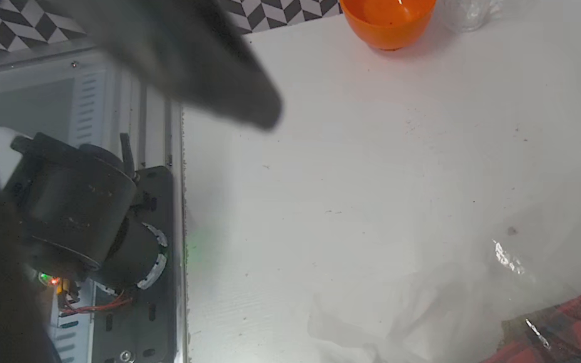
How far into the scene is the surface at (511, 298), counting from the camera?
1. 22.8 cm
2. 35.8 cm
2

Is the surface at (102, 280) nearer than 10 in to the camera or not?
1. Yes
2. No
2

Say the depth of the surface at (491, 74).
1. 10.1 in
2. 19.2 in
2

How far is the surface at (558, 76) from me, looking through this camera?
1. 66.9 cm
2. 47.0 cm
2

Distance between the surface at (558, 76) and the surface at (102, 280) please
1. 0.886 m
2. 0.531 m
2

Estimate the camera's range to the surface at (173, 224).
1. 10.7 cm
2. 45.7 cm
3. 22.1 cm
2

